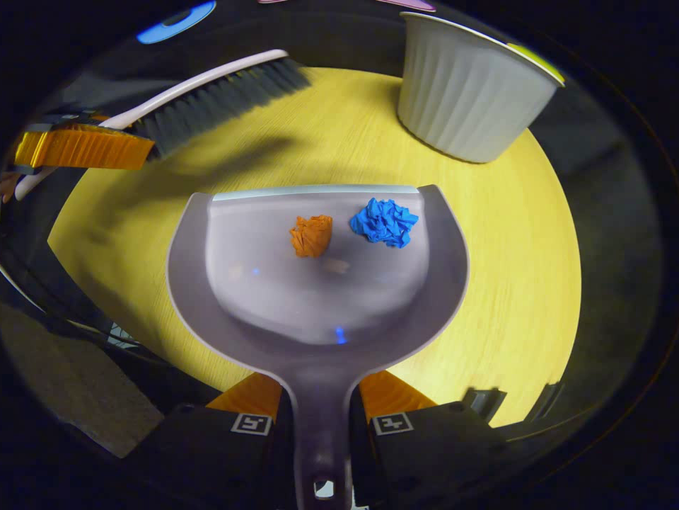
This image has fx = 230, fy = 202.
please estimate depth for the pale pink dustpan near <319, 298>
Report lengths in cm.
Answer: 16.6 cm
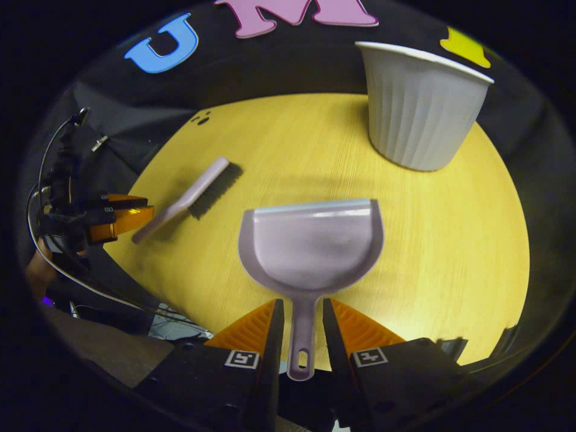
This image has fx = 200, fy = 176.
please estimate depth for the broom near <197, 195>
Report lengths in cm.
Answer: 27.6 cm
